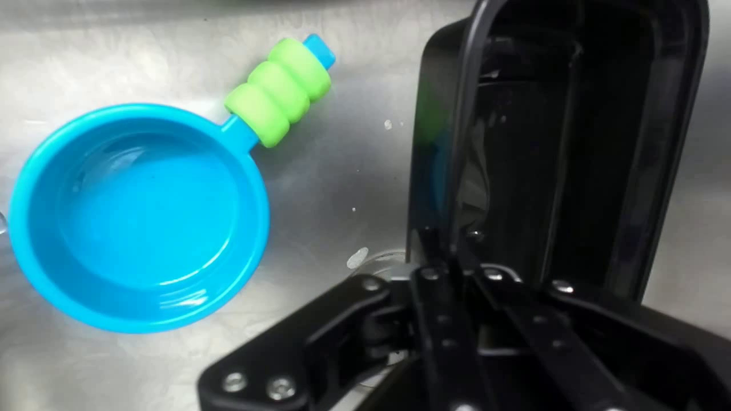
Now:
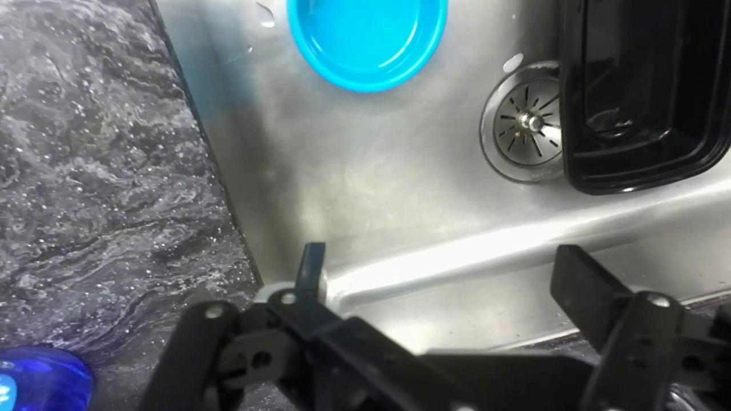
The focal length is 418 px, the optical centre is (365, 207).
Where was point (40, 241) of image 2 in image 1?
out of view
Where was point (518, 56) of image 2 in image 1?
[363, 250]
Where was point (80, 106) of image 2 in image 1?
out of view
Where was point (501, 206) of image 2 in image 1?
out of view
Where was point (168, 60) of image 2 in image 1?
out of view
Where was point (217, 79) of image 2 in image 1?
out of view
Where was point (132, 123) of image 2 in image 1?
out of view
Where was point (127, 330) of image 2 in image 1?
out of view
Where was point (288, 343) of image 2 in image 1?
on the gripper
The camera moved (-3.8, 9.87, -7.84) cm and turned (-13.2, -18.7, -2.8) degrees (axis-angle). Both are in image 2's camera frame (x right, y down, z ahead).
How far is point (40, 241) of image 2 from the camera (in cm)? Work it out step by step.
Same point in image 1: out of view, so can't triangulate
Estimated depth ≈ 24.4 cm
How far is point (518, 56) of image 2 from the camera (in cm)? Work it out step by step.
Same point in image 1: (363, 250)
Lens distortion: small
Without the rotation = (363, 250) rotated by (13.2, 18.7, 2.8) degrees = (505, 155)
Parallax in y = 155 - 56 = 99 px
Pixels from centre = 155 - 207 = -52 px
Depth = (focal length · move down - pixels from centre · move ahead) / parallax = (418 · 9.87 - (-52) · (-7.84)) / 99 = (4125.66 - 407.68) / 99 = 3717.98 / 99 = 37.6 cm
